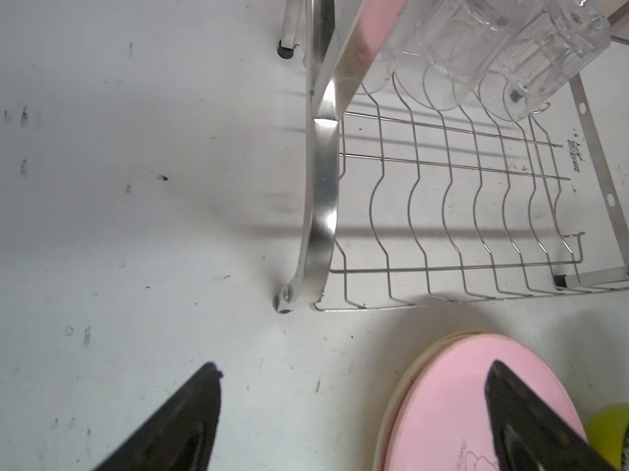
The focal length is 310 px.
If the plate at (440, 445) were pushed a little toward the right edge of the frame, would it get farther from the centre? yes
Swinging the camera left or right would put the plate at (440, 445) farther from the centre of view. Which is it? left
